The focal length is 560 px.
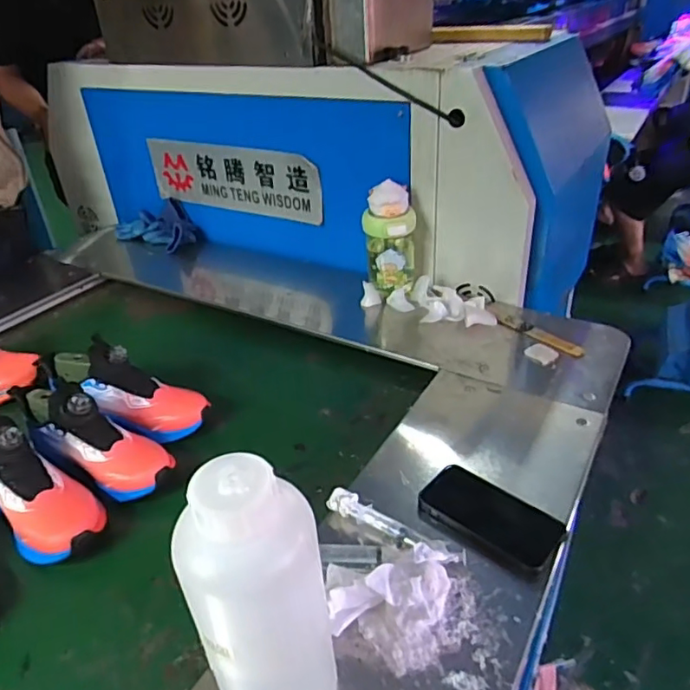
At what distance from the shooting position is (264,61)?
102.7 centimetres

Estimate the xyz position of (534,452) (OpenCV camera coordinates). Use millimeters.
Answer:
(231, 132, 686)

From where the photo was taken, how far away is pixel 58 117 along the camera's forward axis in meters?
1.37

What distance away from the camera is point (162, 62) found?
115.3cm

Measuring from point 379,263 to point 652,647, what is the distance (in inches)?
39.97

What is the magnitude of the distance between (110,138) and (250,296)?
51.1 cm

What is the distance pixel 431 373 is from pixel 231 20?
2.408 ft

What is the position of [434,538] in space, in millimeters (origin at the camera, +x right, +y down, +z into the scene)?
(92, 199, 576)

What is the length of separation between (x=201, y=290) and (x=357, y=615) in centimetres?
103.6

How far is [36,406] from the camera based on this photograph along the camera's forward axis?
74.4 centimetres

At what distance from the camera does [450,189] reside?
95.2 cm

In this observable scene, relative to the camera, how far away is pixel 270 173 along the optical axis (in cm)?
113.8

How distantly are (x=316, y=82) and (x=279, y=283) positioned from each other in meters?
0.45

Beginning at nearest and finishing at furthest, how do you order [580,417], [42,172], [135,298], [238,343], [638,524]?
1. [580,417]
2. [238,343]
3. [135,298]
4. [638,524]
5. [42,172]

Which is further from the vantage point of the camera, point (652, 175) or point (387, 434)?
point (652, 175)

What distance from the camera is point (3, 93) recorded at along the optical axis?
1.56 meters

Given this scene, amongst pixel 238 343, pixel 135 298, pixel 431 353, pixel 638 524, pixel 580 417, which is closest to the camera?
pixel 580 417

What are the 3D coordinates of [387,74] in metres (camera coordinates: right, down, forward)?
(0.069, -0.435, 0.905)

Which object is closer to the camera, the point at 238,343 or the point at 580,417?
the point at 580,417

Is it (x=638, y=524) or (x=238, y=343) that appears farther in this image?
(x=638, y=524)

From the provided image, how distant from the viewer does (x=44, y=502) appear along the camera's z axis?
2.092 ft

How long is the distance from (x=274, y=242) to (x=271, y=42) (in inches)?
15.52

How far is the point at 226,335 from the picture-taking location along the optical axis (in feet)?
3.60
